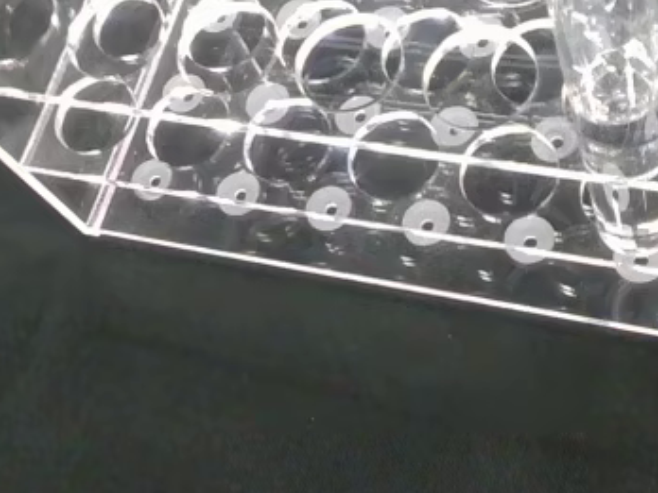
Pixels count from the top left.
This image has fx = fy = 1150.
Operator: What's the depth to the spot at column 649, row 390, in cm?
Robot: 23.4cm
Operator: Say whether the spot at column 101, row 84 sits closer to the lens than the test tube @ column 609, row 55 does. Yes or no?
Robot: No
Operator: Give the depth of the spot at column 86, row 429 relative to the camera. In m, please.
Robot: 0.265m
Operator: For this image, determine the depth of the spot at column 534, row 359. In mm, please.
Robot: 243mm
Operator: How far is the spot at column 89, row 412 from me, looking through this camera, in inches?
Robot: 10.5in
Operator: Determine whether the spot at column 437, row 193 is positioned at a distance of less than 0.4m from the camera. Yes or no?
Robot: Yes
